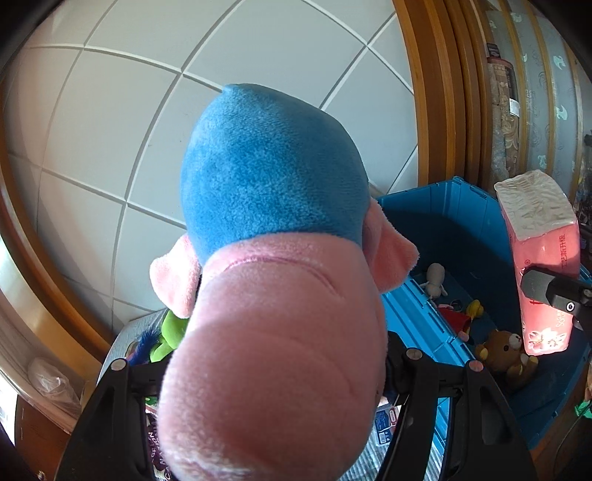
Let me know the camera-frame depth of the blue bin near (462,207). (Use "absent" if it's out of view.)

489 millimeters

